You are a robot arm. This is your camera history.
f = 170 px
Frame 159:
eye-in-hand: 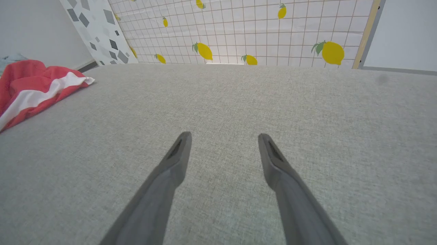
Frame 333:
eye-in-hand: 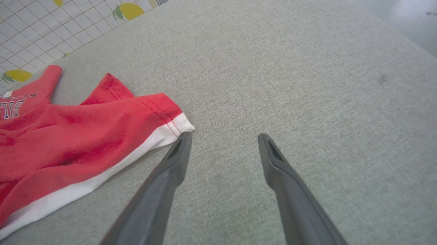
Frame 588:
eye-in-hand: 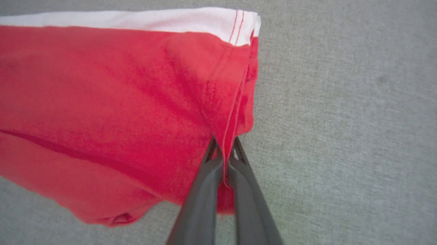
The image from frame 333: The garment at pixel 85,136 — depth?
15.8 cm.
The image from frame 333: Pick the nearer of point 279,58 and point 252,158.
Point 252,158.
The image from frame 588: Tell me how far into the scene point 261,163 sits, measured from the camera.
11.9 cm.
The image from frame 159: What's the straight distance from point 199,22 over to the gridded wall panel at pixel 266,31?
32.7 cm.
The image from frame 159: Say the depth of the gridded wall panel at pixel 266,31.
70.1 cm.
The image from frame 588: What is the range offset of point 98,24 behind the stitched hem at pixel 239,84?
4.3 cm.
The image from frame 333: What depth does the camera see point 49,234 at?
13.9 cm.
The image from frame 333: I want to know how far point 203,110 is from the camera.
16.0 cm.
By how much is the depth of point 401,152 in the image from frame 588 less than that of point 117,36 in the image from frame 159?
98.4 cm.
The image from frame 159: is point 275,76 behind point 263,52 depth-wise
No.
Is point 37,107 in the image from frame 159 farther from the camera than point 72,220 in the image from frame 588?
Yes.
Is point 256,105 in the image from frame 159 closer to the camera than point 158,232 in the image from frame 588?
No.
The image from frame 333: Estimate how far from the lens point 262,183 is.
12.3 cm.
